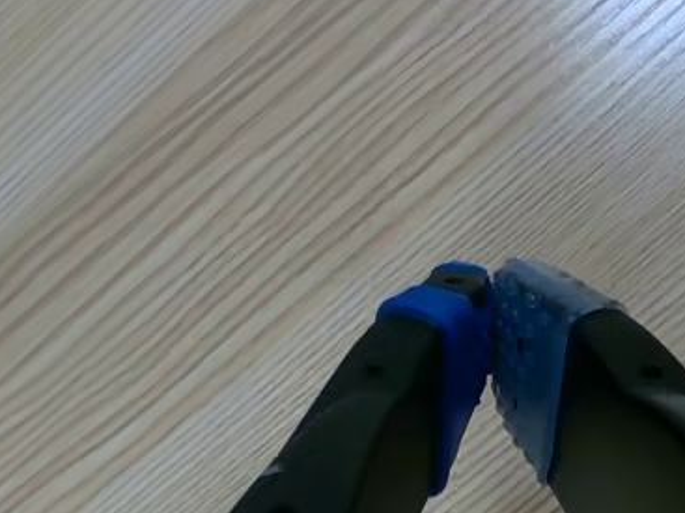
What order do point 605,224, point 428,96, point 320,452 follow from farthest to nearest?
point 428,96
point 605,224
point 320,452

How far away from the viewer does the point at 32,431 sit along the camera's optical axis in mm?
209

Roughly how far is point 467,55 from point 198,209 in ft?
0.27

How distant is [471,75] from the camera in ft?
0.57

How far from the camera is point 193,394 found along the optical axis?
19.1 centimetres

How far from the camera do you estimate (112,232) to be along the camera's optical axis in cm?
21.0

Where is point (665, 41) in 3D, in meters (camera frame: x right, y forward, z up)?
(0.072, 0.157, 0.048)

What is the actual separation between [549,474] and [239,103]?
13.7cm

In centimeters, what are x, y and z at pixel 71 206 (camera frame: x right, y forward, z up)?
(-7.6, 21.8, 1.4)

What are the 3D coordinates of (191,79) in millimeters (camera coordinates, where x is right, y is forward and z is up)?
(-41, 209, 49)

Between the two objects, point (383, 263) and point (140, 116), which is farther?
point (140, 116)

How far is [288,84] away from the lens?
196mm

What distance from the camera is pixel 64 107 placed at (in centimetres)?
22.6

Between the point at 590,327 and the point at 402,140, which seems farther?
the point at 402,140

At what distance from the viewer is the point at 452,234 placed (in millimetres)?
170

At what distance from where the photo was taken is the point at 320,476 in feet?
0.21

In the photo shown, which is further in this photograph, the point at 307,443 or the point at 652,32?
the point at 652,32

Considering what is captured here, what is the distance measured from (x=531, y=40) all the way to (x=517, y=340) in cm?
10.0

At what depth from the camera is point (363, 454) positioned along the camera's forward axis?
6.7 centimetres

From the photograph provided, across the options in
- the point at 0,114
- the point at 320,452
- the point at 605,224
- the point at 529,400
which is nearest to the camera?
the point at 320,452

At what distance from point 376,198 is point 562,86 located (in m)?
0.05

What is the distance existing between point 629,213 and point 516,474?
6.2 centimetres

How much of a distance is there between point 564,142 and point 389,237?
47 millimetres
